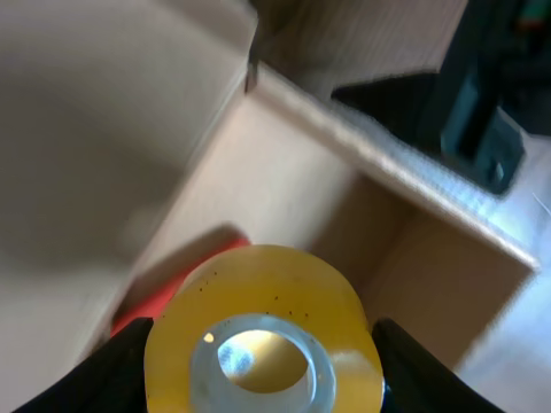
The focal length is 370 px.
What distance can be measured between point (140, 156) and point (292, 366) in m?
0.079

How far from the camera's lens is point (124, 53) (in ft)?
0.363

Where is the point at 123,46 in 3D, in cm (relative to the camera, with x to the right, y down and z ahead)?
(-4.6, -4.8, 11.0)

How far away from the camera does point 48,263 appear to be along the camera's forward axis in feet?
0.407

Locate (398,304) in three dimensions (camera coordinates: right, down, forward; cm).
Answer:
(6.6, 5.3, 20.2)

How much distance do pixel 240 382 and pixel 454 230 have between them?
5.71 inches

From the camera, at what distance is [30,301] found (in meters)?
0.126

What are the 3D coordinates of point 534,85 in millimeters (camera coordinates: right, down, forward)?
(60, -28, 88)

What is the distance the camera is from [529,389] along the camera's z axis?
0.289m

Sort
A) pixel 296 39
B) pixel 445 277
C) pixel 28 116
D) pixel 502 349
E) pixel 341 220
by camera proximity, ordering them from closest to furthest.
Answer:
pixel 28 116 → pixel 445 277 → pixel 296 39 → pixel 341 220 → pixel 502 349

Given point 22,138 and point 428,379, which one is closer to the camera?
point 428,379

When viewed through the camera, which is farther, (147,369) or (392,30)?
(392,30)

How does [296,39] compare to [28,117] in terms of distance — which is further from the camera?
[296,39]

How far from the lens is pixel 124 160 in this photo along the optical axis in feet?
0.389

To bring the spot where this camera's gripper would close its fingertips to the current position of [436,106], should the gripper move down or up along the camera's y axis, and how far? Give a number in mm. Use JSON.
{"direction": "up", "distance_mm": 60}

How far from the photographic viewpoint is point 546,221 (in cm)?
25.4

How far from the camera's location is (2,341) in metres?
0.128

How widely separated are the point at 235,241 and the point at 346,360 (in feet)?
0.530

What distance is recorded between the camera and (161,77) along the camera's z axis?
0.114 metres

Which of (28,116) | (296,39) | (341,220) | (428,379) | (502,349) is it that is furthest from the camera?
(502,349)

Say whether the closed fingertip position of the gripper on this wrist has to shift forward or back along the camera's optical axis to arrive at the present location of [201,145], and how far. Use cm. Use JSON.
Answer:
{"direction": "forward", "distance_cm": 2.6}

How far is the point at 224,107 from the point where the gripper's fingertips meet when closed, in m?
0.073

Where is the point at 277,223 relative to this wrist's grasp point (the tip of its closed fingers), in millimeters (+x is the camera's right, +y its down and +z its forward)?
(6, -23, 136)

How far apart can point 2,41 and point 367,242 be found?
0.681 ft

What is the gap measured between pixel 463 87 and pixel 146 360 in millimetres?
98

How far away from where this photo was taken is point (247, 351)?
81mm

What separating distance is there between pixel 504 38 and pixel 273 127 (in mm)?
138
